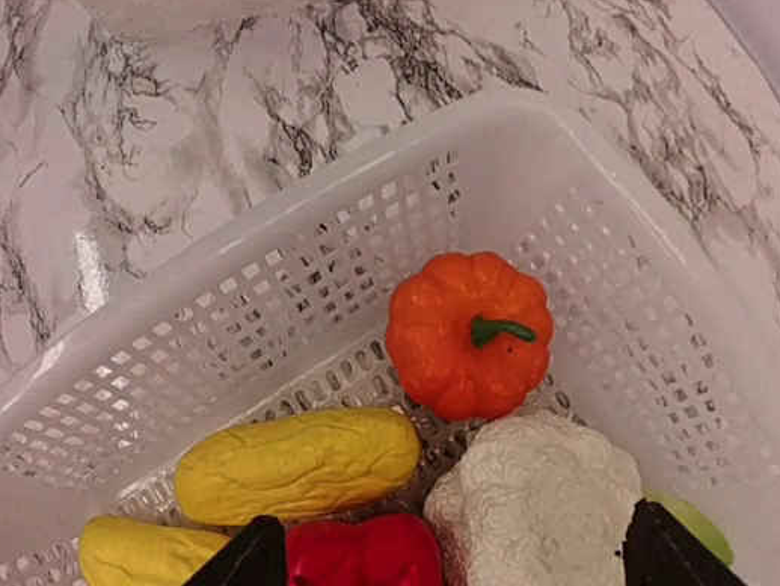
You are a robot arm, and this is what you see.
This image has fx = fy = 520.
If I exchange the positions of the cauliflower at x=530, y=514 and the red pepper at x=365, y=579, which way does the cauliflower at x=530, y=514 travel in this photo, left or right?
Left.
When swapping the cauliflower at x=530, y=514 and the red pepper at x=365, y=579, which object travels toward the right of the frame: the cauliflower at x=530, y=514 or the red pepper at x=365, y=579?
The red pepper.
